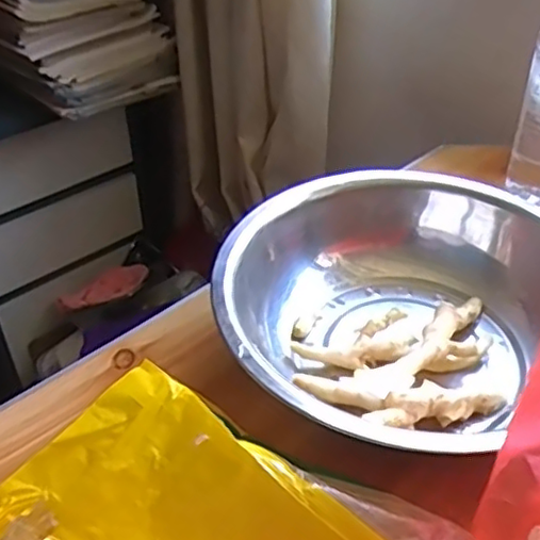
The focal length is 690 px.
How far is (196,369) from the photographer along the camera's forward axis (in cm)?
55.0

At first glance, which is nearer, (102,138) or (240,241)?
(240,241)

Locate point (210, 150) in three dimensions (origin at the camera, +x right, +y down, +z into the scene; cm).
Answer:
(-9.5, -19.1, 111.0)

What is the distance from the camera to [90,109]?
3.251 ft

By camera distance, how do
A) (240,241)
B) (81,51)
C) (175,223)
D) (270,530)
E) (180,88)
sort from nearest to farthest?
(270,530), (240,241), (81,51), (180,88), (175,223)

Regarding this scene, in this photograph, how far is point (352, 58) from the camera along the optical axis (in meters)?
1.01

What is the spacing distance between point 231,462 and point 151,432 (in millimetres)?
54

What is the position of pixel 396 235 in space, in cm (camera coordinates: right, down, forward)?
(10.5, -2.8, 56.4)

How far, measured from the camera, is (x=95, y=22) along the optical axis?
950 mm

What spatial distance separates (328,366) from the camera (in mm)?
548

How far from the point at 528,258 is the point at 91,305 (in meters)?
0.80

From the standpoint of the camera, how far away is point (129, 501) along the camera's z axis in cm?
41.3

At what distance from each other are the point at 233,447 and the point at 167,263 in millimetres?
874

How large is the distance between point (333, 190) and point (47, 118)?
1.958ft

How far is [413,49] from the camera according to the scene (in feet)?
3.07

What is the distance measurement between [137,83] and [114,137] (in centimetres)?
12.6

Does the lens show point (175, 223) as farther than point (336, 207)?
Yes

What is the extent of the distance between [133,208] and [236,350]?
2.642 feet

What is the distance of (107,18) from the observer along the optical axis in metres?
0.96

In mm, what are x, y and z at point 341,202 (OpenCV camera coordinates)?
(62, -58, 597)

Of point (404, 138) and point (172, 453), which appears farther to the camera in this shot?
point (404, 138)

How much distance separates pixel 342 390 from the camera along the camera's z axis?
1.668 ft

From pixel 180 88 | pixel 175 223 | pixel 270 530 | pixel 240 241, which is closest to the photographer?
pixel 270 530
